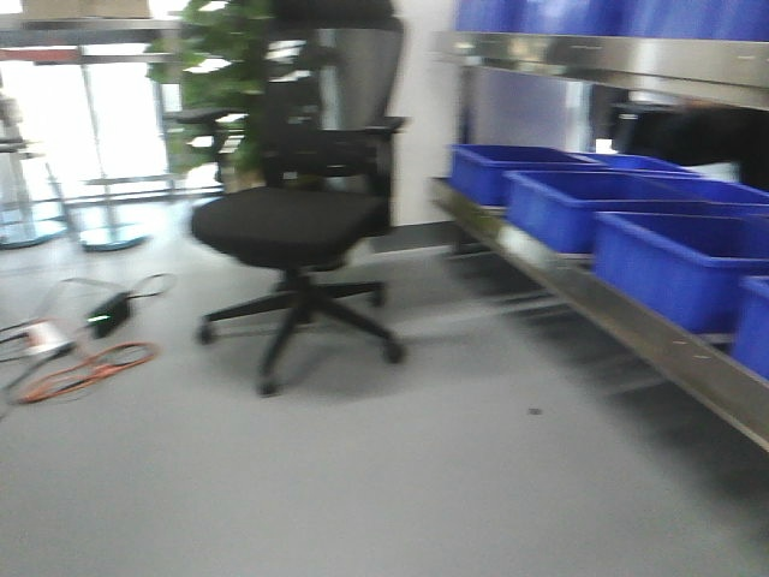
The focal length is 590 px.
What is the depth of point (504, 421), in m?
1.547
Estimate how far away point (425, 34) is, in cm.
233.2
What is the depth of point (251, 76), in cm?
268.6
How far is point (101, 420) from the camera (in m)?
1.614
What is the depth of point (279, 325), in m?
2.045
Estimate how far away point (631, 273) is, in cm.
139.3
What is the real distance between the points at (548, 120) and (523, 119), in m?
0.108
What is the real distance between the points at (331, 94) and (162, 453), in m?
1.187
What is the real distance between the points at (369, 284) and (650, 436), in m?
1.239
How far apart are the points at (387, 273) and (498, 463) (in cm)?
121.7
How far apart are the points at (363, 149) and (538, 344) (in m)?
0.839
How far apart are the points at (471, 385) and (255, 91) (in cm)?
167.7
